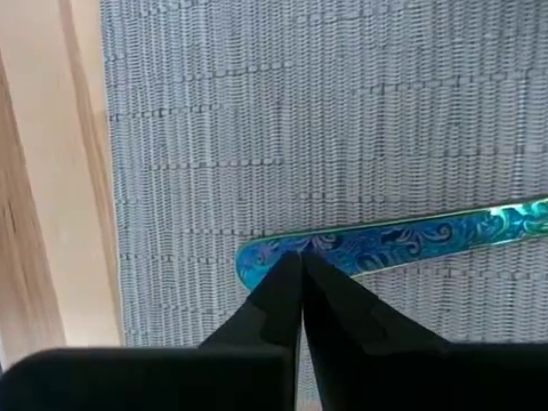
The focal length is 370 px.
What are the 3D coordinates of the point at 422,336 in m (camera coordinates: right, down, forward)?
(0.024, 0.021, 0.060)

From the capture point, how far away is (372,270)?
116mm

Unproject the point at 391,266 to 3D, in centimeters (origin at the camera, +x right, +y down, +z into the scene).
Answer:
(3.6, 1.9, 11.5)

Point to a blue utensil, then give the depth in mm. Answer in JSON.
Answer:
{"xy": [441, 239], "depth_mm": 108}

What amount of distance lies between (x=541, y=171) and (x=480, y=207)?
0.018m

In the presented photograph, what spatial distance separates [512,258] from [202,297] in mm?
104

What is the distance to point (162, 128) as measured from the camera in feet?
0.455

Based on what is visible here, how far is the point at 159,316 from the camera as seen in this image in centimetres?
15.0

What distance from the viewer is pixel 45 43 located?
0.154m

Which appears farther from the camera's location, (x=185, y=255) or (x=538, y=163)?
(x=185, y=255)

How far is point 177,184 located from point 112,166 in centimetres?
3.2

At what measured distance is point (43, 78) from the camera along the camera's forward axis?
15.6 cm

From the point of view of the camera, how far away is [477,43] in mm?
101

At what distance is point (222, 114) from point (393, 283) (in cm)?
8.0

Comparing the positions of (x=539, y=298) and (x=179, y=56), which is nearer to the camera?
(x=539, y=298)

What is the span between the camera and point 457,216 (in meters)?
0.107

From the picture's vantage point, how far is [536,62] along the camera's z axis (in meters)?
0.097

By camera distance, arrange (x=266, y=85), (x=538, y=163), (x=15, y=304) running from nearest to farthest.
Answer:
1. (x=538, y=163)
2. (x=266, y=85)
3. (x=15, y=304)
